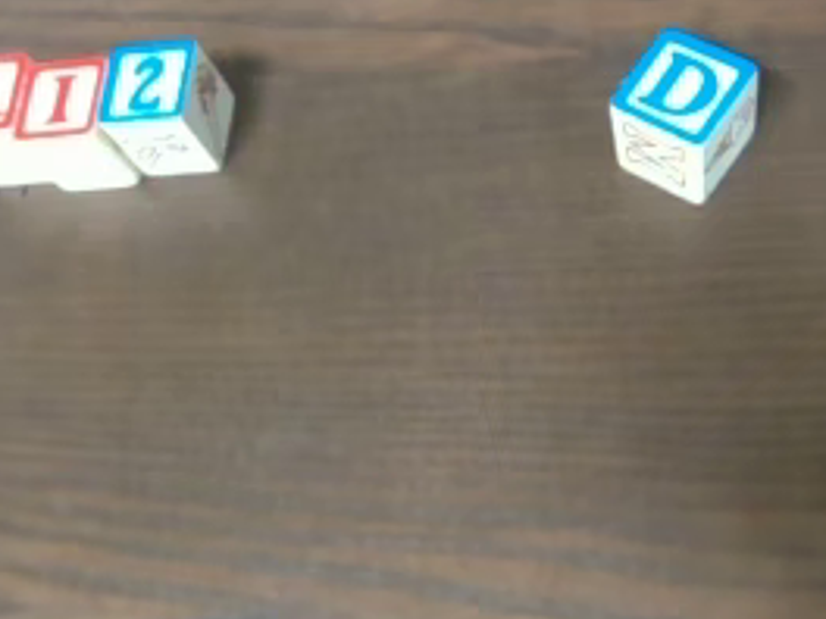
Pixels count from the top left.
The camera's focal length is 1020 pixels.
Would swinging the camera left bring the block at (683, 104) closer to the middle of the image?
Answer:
no
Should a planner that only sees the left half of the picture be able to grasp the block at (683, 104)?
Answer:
no
